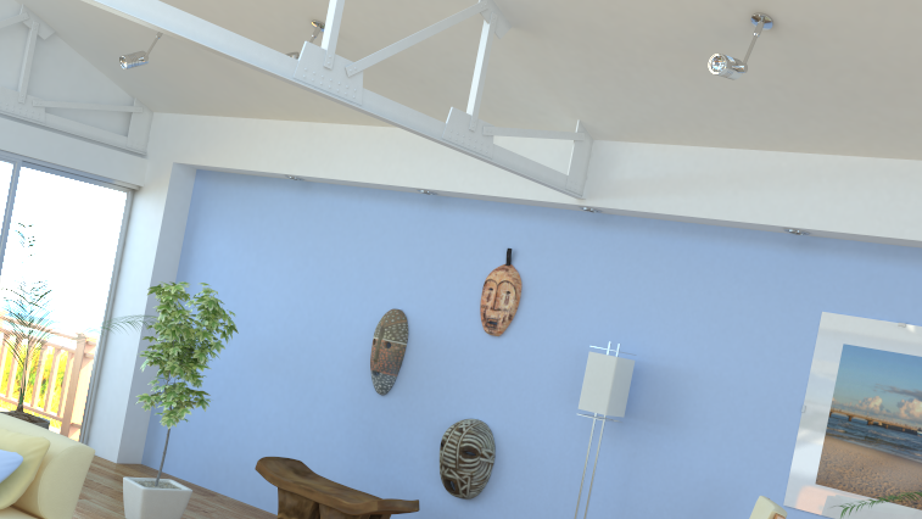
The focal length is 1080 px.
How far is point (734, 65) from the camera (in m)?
4.19
